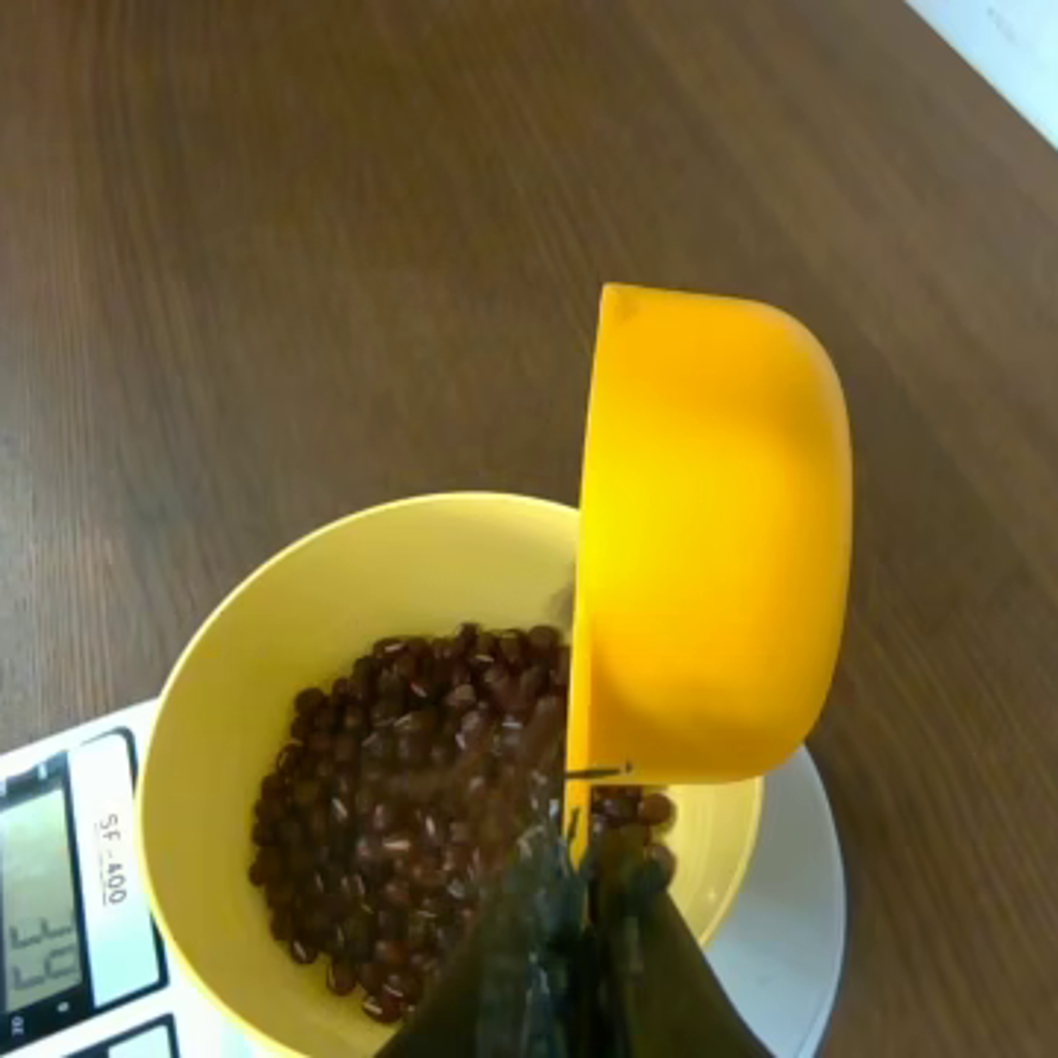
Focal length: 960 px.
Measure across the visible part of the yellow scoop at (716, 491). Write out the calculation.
True size ≈ 6.2 cm
Endpoints: (700, 781), (727, 299)
Size in the image = sqrt((727 - 700)^2 + (781 - 299)^2) = 483 px
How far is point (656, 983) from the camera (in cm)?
6.3
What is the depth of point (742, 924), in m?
0.210
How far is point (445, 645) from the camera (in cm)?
23.8
